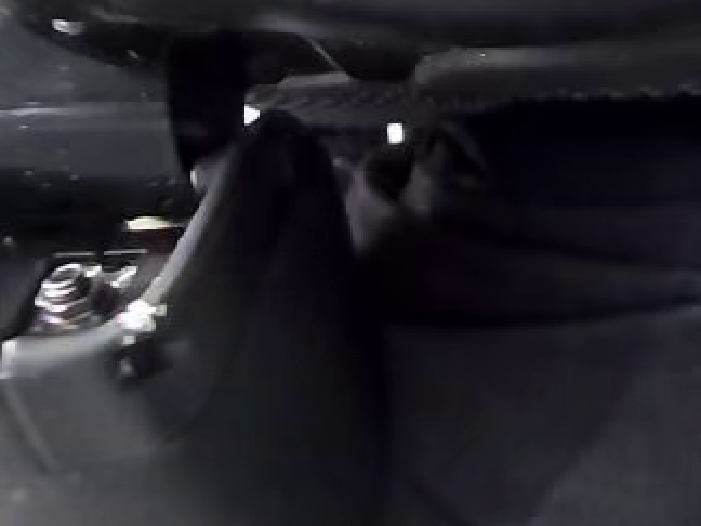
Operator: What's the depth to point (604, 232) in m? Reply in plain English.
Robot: Estimated at 0.085 metres.
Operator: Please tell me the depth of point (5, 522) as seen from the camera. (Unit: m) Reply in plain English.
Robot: 0.068 metres, roughly.
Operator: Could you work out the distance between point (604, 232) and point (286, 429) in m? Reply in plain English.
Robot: The distance is about 0.048 metres.
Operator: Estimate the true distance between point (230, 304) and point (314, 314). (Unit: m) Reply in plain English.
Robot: roughly 0.014 metres
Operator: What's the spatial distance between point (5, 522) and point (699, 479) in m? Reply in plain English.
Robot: Roughly 0.079 metres in a straight line.
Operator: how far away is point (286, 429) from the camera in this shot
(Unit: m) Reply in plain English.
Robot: 0.072 metres.
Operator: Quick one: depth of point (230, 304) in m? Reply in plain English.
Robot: About 0.063 metres.
